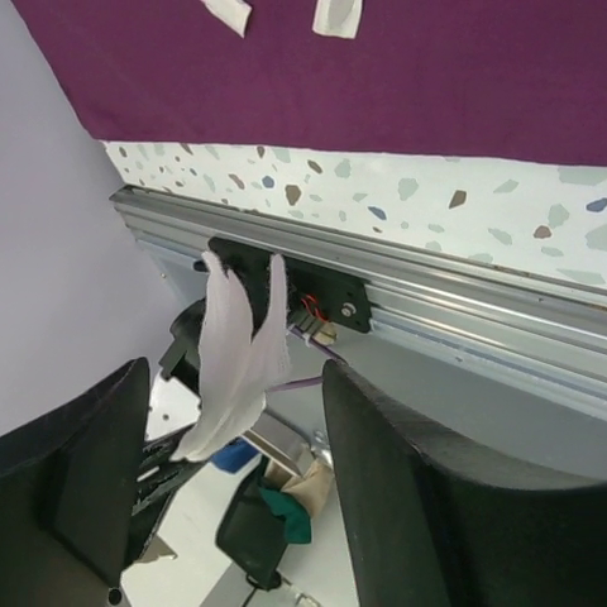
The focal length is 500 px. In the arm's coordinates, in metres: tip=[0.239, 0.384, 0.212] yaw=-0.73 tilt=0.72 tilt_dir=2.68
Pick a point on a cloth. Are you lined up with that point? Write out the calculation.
Cloth: pixel (512, 79)
Going straight down, the gripper lands at: (248, 357)
Error right in the picture ≈ 0.001 m
Error up in the picture ≈ -0.007 m (measured parallel to the ground, though from here the point appears above the landing spot)
Picture right, in the arm's axes = (cos(yaw), sin(yaw)) = (cos(-0.73), sin(-0.73)) = (0.745, -0.667)
Picture up, in the arm's axes = (-sin(yaw), cos(yaw)) = (0.667, 0.745)
Move = error right × picture right + error up × picture up = 0.001 × (0.745, -0.667) + (-0.007) × (0.667, 0.745) = (-0.004, -0.006) m
Goal = tip + move = (0.239, 0.384) + (-0.004, -0.006) = (0.235, 0.378) m
Length of the move = √((-0.004)² + (-0.006)²) = 0.007 m
Lined up (within 0.02 m)? 0.007 < 0.02, so yes
